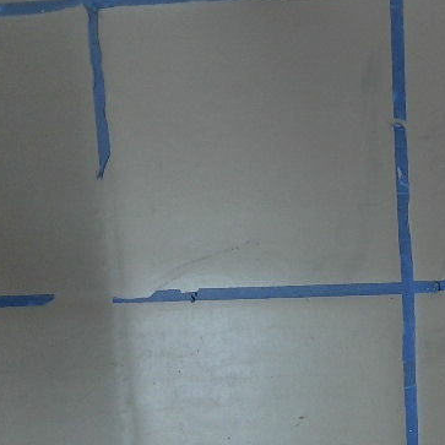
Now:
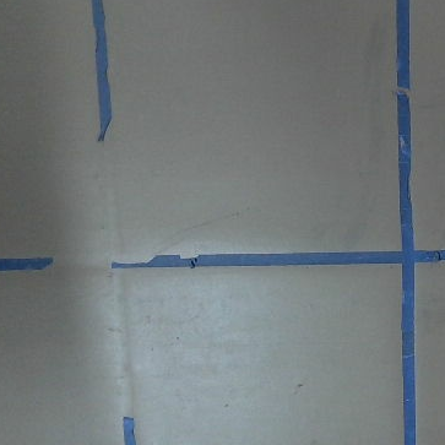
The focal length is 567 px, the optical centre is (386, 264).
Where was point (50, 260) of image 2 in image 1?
[52, 296]
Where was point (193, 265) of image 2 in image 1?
[193, 299]
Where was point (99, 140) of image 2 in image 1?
[99, 177]
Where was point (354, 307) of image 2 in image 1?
[355, 338]
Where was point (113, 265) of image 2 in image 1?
[114, 300]
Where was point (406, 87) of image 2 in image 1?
[402, 119]
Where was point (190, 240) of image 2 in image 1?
[190, 275]
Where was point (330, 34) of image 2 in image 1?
[325, 68]
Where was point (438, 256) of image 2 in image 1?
[438, 287]
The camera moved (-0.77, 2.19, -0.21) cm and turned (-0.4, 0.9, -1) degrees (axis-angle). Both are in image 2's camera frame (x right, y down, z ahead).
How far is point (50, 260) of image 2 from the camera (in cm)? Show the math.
Match in image 1: (52, 296)
Lens distortion: small
Corrected for the turn = (52, 296) rotated by (0.4, -0.9, 1) degrees = (40, 286)
Parallax in y = 286 - 260 = 26 px
Pixels from centre = 286 - 264 = 22 px
Depth = (focal length × move down - pixels from centre × move ahead) / parallax = (567 × 2.19 - 22 × (-0.21)) / 26 = (1241.73 - (-4.62)) / 26 = 1246.35 / 26 = 47.9 cm
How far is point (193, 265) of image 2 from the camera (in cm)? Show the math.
Match in image 1: (193, 299)
Lens distortion: small
Corrected for the turn = (193, 299) rotated by (0.4, -0.9, 1) degrees = (183, 292)
Parallax in y = 292 - 265 = 27 px
Pixels from centre = 292 - 264 = 28 px
Depth = (focal length × move down - pixels from centre × move ahead) / parallax = (567 × 2.19 - 28 × (-0.21)) / 27 = (1241.73 - (-5.88)) / 27 = 1247.61 / 27 = 46.2 cm
